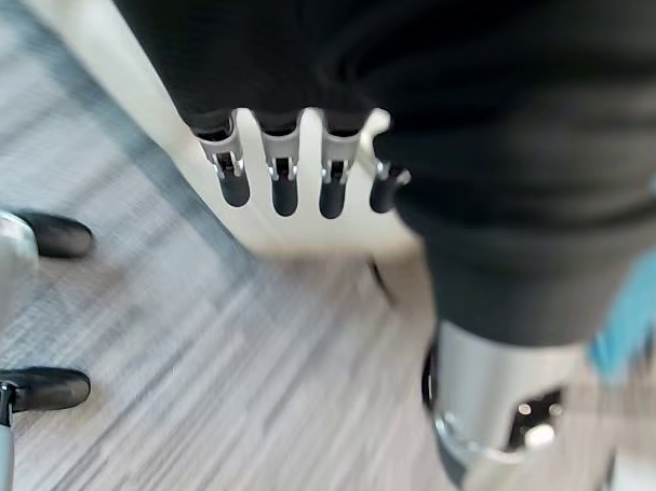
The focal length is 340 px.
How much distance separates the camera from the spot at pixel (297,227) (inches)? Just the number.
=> 20.6
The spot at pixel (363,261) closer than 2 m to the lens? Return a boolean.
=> True
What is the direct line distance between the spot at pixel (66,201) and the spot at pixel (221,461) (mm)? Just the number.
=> 550
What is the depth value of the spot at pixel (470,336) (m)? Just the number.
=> 0.064
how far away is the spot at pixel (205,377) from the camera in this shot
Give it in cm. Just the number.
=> 64.7
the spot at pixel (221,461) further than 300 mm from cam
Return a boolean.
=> True
